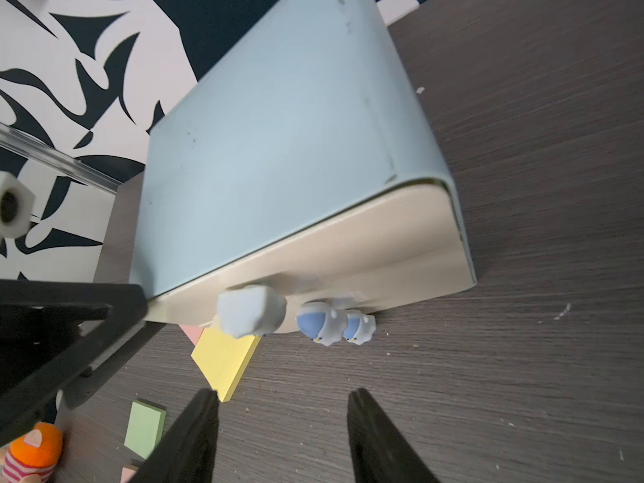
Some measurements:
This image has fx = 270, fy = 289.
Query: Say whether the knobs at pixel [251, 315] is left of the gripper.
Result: Yes
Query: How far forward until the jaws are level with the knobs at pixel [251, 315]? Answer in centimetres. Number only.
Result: 3
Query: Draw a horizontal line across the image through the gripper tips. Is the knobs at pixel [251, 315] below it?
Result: No
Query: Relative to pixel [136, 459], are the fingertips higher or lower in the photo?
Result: Higher
